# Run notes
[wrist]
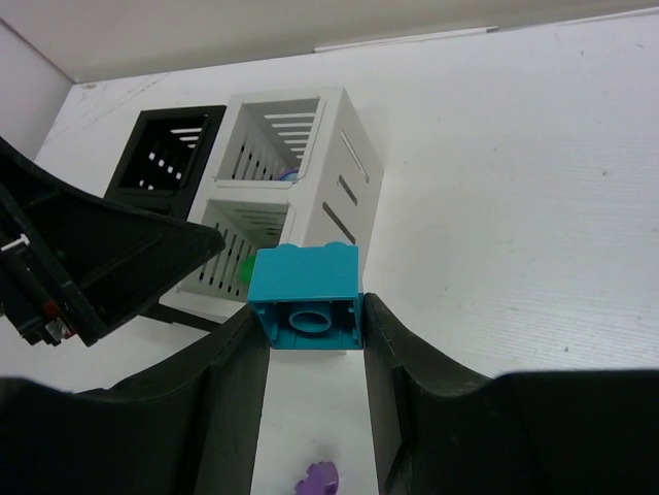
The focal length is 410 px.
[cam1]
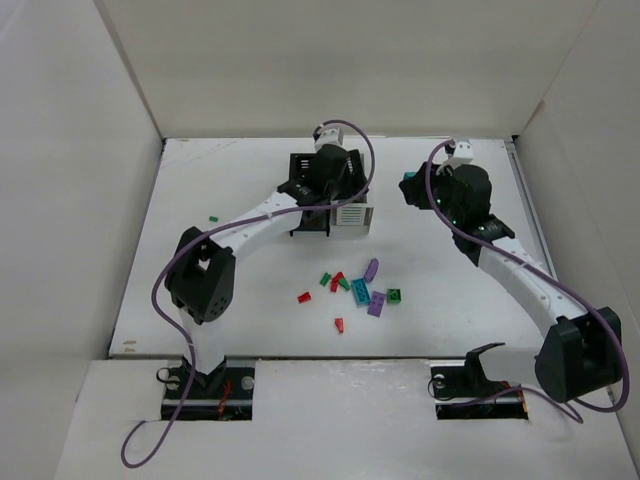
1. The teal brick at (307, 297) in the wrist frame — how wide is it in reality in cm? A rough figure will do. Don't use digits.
three centimetres
